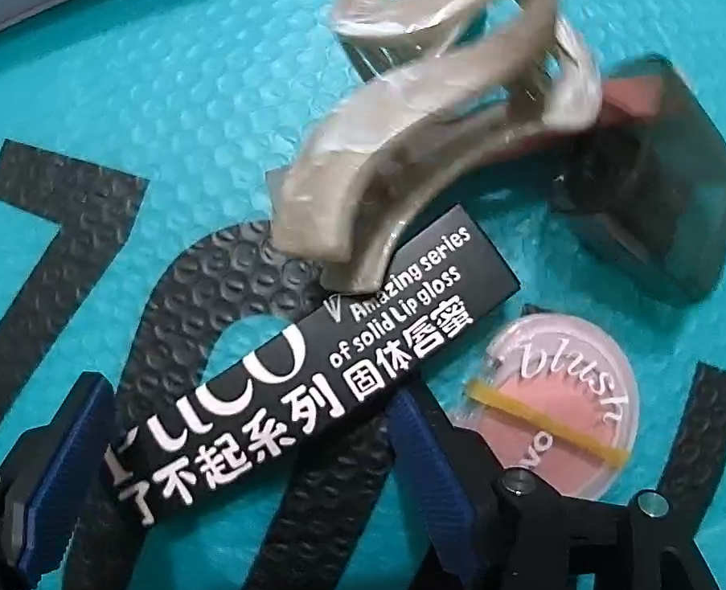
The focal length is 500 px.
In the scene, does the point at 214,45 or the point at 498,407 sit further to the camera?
the point at 214,45

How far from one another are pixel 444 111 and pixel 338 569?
12.0cm

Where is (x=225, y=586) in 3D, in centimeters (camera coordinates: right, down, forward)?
(-3.6, 8.9, 12.6)

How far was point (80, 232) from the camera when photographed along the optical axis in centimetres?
13.8

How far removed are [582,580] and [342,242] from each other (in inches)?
4.82

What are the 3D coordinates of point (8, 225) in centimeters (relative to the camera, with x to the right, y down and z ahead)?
(-12.3, -2.3, 14.0)

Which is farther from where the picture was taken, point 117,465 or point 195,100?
point 195,100

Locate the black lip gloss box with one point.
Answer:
[310,359]

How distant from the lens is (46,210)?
0.456 feet

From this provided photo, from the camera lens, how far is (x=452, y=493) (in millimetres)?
82

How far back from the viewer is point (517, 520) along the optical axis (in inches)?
2.91

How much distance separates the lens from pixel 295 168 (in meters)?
0.103

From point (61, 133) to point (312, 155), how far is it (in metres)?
0.104

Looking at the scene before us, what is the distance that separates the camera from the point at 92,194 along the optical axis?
138 mm

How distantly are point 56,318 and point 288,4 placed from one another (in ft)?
0.421

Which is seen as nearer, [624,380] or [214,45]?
[624,380]

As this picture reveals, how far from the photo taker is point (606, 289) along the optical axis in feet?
0.418

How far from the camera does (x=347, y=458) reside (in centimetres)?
12.8
